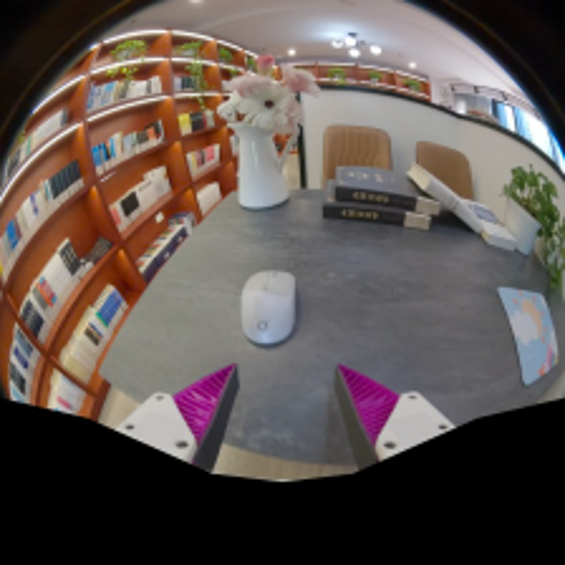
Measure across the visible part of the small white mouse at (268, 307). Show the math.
Actual size ≈ 5.7 cm
Opposite edges: (243, 307), (293, 307)
Size in the image = 293 - 243 = 50 px
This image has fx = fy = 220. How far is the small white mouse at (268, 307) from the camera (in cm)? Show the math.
Depth = focal length · actual size / size in the image = 220 · 5.7 / 50 = 25.1 cm
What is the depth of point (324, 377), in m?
0.209
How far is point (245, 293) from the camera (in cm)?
25.8
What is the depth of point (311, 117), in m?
1.092
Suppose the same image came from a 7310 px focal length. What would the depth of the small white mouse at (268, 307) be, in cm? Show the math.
Depth = focal length · actual size / size in the image = 7310 · 5.7 / 50 = 833.3 cm
